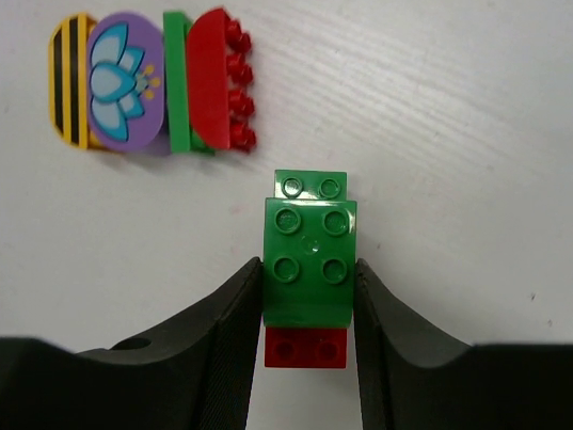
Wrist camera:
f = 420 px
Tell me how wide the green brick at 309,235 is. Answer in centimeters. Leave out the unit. 3.1
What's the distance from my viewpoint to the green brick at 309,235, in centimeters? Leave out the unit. 14.5
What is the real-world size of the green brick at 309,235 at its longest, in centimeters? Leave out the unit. 4.5
